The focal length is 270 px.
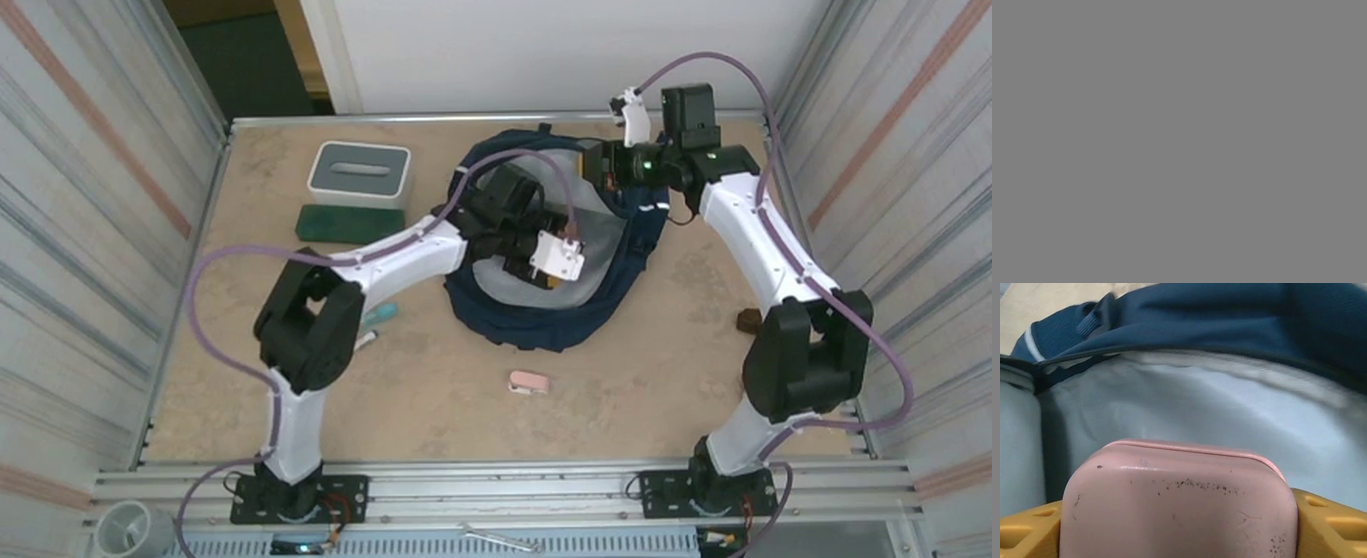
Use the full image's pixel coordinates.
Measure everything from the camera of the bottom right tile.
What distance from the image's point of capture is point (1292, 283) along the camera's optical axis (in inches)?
4.14

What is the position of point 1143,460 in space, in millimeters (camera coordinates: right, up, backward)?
(-10, -9, -63)

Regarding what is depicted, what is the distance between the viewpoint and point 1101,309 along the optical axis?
0.159 m

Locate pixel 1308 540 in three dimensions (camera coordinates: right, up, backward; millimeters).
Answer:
(28, -27, -62)

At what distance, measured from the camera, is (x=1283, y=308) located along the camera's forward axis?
4.51 inches

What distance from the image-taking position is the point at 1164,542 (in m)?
0.061

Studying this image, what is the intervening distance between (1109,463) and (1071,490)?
11 mm

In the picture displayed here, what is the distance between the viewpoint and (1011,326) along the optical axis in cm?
42.1

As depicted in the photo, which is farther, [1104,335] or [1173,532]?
[1104,335]

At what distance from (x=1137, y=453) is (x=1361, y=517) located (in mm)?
56

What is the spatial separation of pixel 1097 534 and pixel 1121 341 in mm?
109

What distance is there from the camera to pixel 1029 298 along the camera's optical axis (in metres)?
0.392

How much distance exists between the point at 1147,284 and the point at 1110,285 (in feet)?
0.188

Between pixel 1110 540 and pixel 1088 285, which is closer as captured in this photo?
pixel 1110 540

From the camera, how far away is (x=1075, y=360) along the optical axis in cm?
16.8

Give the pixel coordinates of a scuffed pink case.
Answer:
[1178,514]

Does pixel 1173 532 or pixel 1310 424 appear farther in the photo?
pixel 1310 424

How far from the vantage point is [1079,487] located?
0.201ft
